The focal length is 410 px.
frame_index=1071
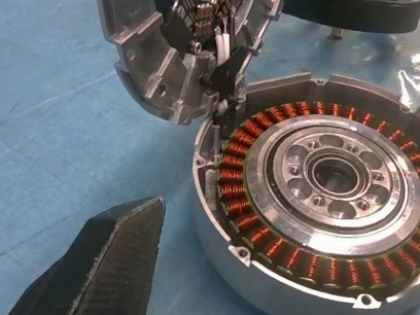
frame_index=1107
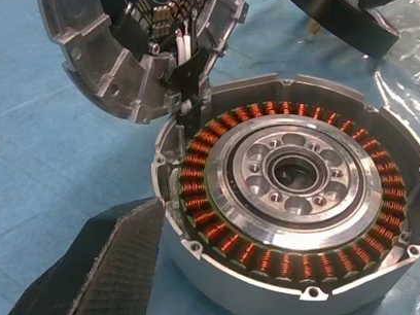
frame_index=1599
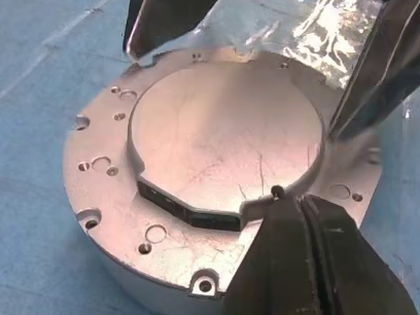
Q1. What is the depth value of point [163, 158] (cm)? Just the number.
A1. 11.1

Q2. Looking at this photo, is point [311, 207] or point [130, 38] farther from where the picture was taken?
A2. point [130, 38]

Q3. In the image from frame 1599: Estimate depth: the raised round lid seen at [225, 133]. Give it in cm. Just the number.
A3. 11.5

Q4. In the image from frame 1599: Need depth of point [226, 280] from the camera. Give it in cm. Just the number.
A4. 9.3

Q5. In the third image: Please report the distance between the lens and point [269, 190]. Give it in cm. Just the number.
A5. 10.3

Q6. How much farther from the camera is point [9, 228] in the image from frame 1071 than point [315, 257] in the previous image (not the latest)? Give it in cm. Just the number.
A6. 3.6

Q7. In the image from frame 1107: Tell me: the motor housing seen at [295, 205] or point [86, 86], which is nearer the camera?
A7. point [86, 86]

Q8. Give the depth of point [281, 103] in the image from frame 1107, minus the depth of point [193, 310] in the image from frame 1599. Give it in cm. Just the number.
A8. 5.2

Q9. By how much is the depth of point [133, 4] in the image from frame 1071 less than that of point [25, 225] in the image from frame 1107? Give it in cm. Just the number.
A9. 6.3

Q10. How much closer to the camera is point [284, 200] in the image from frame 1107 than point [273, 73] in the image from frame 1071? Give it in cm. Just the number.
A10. 8.2

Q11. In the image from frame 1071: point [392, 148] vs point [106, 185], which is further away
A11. point [106, 185]

